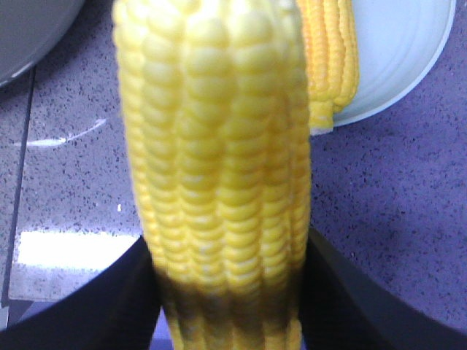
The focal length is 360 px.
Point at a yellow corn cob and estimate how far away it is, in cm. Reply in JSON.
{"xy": [213, 72], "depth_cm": 6.6}
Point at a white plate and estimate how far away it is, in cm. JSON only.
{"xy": [403, 34], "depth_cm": 24.8}
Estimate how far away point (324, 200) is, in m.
0.244
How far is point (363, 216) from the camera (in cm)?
24.3
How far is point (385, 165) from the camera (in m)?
0.246
